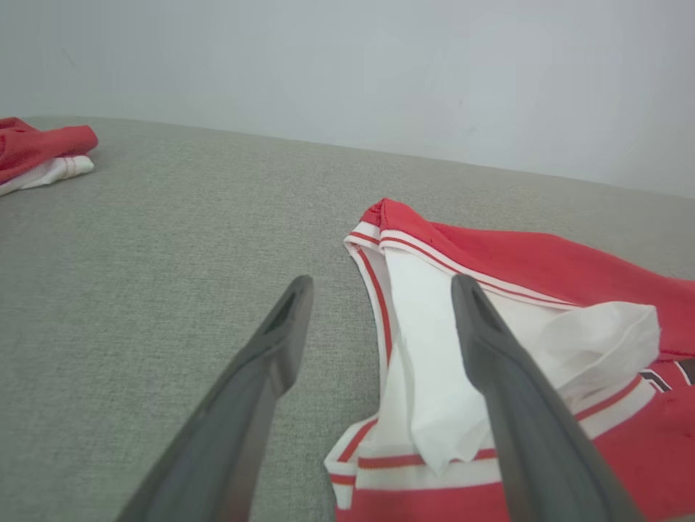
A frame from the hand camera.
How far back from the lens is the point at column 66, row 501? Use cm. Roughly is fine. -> Around 13 centimetres.
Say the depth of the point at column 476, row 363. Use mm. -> Close to 81 millimetres.
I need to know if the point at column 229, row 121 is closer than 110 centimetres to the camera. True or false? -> true
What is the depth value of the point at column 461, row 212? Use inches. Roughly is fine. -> 12 inches.
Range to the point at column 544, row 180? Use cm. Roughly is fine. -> Around 43 centimetres.
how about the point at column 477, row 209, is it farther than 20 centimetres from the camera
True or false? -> true
